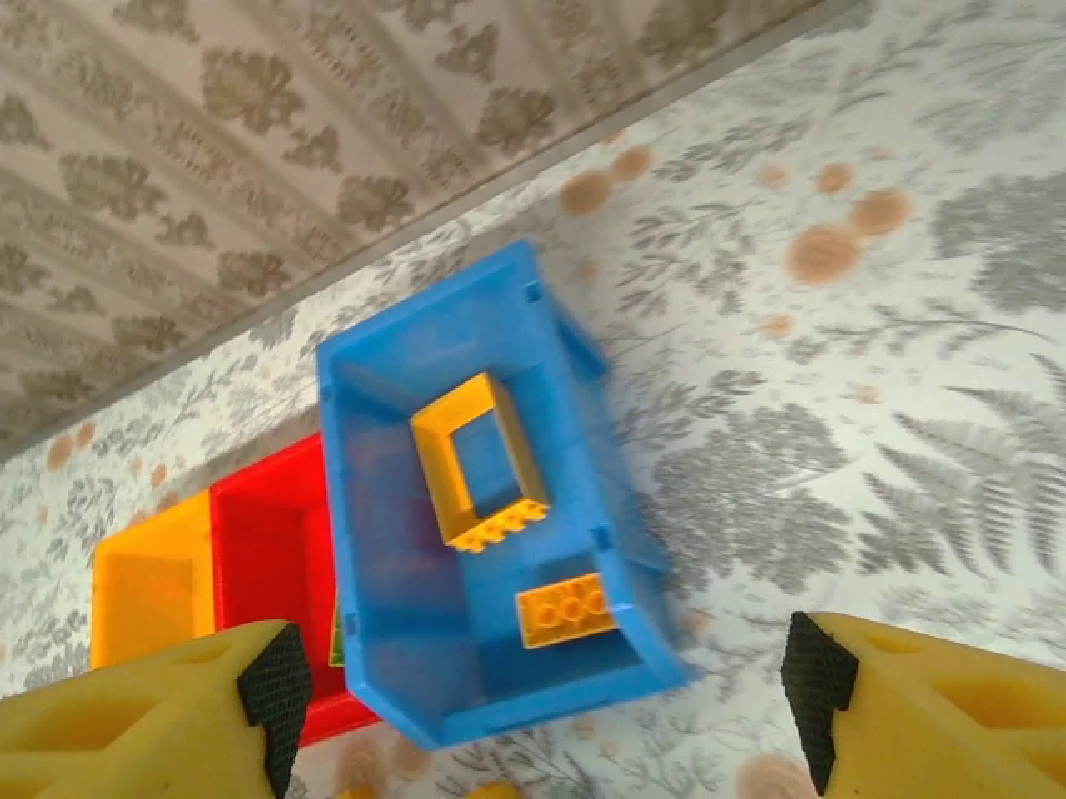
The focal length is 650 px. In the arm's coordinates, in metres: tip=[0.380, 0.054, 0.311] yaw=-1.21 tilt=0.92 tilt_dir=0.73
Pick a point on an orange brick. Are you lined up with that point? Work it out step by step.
Orange brick: at (563, 610)
Spot straight below the gripper: (784, 656)
Offset right in the picture ≈ -0.114 m
Offset up in the picture ≈ 0.028 m
Picture right, in the arm's axes = (cos(yaw), sin(yaw)) = (cos(-1.21), sin(-1.21)) = (0.353, -0.936)
Picture up, in the arm's axes = (-sin(yaw), cos(yaw)) = (0.936, 0.353)
Move = offset right × picture right + offset up × picture up = -0.114 × (0.353, -0.936) + 0.028 × (0.936, 0.353) = (-0.014, 0.117) m
Goal = tip + move = (0.380, 0.054) + (-0.014, 0.117) = (0.366, 0.171) m
Distance to move = √((-0.014)² + 0.117²) = 0.118 m
Lined up (within 0.02 m)? 0.118 ≥ 0.02, so no
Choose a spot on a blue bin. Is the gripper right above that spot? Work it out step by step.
Blue bin: at (383, 550)
Spot straight below the gripper: (784, 656)
Offset right in the picture ≈ -0.197 m
Offset up in the picture ≈ 0.061 m
Picture right, in the arm's axes = (cos(yaw), sin(yaw)) = (cos(-1.21), sin(-1.21)) = (0.353, -0.936)
Picture up, in the arm's axes = (-sin(yaw), cos(yaw)) = (0.936, 0.353)
Move = offset right × picture right + offset up × picture up = -0.197 × (0.353, -0.936) + 0.061 × (0.936, 0.353) = (-0.012, 0.206) m
Goal = tip + move = (0.380, 0.054) + (-0.012, 0.206) = (0.368, 0.260) m
Distance to move = √((-0.012)² + 0.206²) = 0.206 m
Lined up (within 0.02 m)? 0.206 ≥ 0.02, so no
